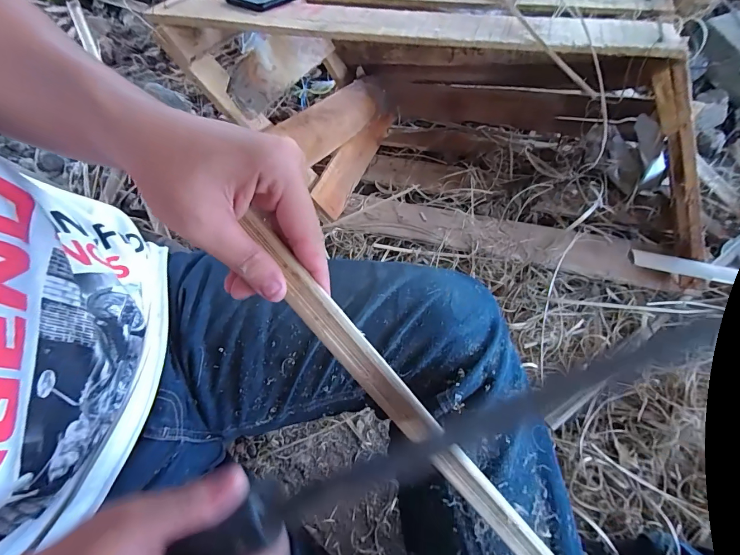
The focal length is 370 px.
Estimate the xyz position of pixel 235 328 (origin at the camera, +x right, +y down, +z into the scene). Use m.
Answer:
(-0.127, 0.048, 0.346)

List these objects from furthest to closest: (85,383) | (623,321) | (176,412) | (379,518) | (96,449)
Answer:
(623,321) > (379,518) > (176,412) > (96,449) > (85,383)

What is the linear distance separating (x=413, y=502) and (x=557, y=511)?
0.120 metres

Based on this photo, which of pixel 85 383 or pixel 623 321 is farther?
pixel 623 321

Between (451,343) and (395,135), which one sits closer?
(451,343)

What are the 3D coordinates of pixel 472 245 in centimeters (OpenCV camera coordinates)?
(17.2, -5.3, 61.2)

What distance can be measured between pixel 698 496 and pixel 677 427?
7.8 centimetres

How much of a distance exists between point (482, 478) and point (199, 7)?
59.0 centimetres

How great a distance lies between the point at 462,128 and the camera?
2.554 ft

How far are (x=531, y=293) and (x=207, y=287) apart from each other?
490 mm

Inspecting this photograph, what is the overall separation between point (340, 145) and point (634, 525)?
0.685 metres

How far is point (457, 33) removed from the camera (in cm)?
37.8

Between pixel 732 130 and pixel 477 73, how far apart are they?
0.557 metres

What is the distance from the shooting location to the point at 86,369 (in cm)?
25.2

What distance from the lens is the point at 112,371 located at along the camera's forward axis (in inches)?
10.35

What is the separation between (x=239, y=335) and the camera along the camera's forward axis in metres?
0.343

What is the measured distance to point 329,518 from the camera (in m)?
0.493

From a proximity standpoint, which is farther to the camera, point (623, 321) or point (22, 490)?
point (623, 321)

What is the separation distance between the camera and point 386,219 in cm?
66.4

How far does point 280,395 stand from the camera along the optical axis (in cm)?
34.5

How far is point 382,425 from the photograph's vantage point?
1.837 feet

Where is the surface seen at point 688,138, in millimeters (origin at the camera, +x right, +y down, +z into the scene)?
(332, -146, 381)

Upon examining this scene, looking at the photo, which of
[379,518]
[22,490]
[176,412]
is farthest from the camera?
[379,518]
